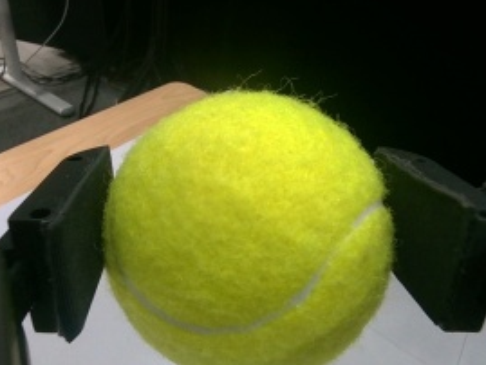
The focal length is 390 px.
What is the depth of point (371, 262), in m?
0.084
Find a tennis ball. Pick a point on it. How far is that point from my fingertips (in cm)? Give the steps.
Where the fingertips would meet: pixel (233, 190), depth ≈ 10.8 cm
Tennis ball: pixel (246, 232), depth ≈ 7.7 cm
Ahead = object depth - fingertip depth = 7.7 - 10.8 = -3.1 cm
Right of the fingertips ≈ 0.1 cm
Down from the fingertips ≈ 0.9 cm
Total distance = √(ahead² + right² + down²) = √((-3.1)² + 0.1² + 0.9²) = 3.2 cm
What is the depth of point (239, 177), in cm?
7.8
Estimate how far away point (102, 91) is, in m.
1.908
